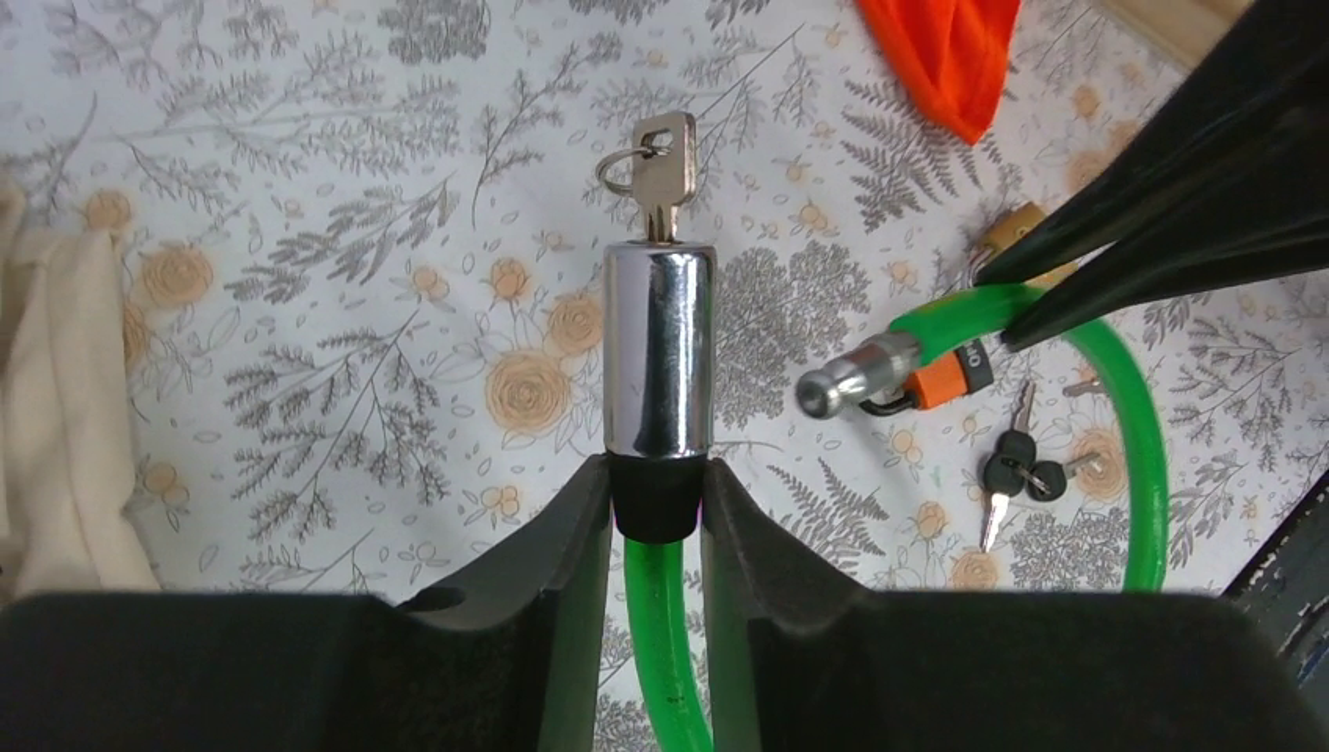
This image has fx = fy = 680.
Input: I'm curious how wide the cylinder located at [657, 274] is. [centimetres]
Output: 2.0 centimetres
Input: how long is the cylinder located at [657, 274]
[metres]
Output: 0.039 metres end to end.
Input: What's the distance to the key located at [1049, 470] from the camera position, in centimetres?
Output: Estimated at 37.4 centimetres.
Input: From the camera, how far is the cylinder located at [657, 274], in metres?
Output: It's about 0.122 metres away.
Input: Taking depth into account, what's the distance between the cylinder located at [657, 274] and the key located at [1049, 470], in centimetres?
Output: My estimate is 33.8 centimetres.
